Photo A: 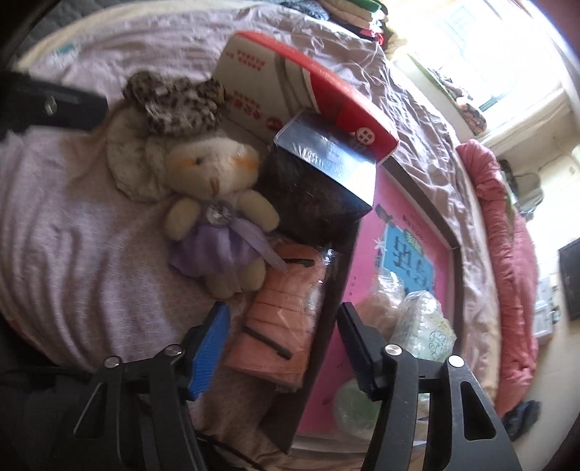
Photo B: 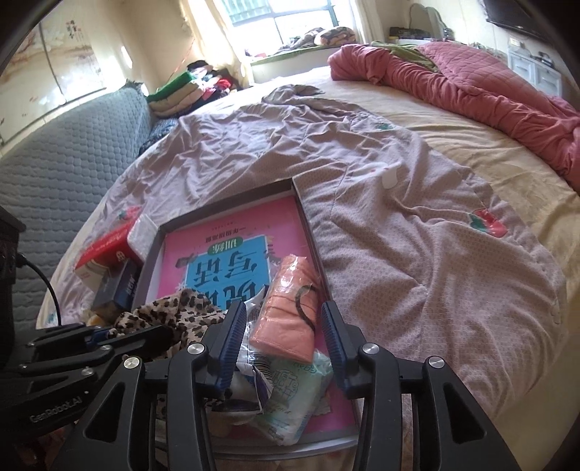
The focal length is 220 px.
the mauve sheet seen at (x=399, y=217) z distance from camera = 23cm
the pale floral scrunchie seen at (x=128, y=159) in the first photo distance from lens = 12cm
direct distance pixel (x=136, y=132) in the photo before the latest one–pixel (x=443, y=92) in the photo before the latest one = 313cm
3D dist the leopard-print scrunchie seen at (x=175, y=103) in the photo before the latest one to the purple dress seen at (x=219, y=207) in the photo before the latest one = 8cm
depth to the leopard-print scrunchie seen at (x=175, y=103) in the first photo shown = 11cm
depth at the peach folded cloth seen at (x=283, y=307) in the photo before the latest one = 13cm
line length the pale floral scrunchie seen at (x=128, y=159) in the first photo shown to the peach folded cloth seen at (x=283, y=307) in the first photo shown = 15cm
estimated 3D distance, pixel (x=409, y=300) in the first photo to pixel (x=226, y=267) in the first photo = 12cm
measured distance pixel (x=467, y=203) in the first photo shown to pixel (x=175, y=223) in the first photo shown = 75cm
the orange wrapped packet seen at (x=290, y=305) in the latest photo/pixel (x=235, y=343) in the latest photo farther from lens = the orange wrapped packet seen at (x=290, y=305) in the latest photo
